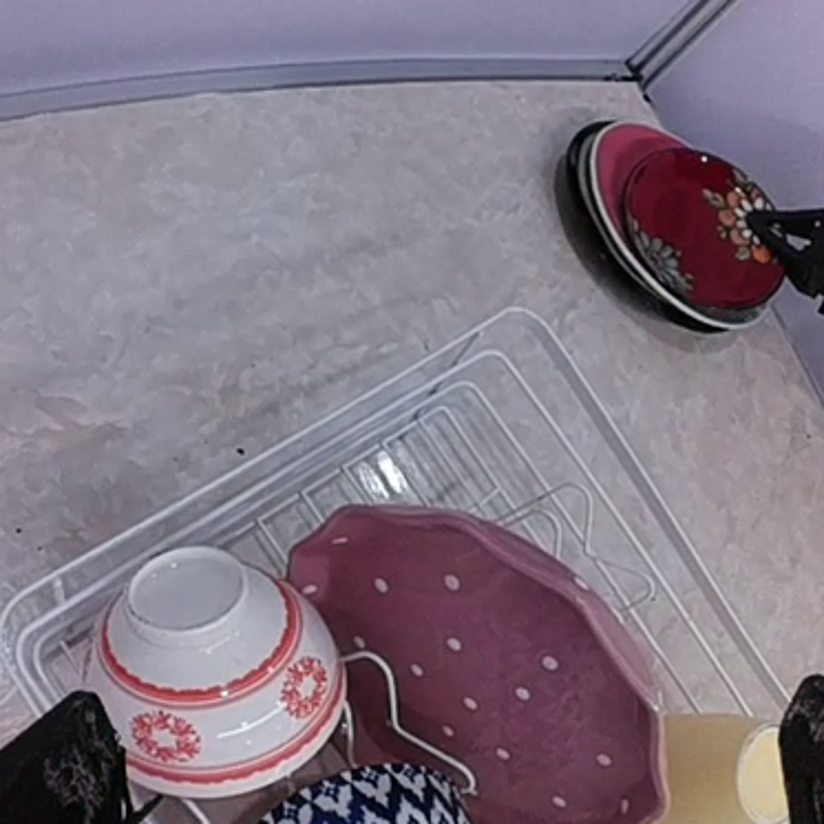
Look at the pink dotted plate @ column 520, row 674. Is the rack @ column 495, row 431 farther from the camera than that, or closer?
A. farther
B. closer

A

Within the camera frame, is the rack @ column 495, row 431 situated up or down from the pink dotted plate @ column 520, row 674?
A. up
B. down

A

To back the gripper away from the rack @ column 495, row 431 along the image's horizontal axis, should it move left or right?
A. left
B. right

A

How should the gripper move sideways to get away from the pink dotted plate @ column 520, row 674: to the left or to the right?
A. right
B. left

B

